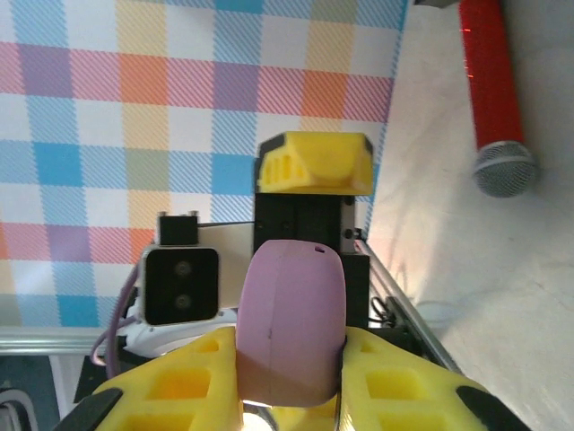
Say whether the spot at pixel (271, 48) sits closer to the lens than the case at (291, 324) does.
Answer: no
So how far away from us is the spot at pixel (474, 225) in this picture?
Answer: 15.9 in
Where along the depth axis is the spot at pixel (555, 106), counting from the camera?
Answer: 12.0 in
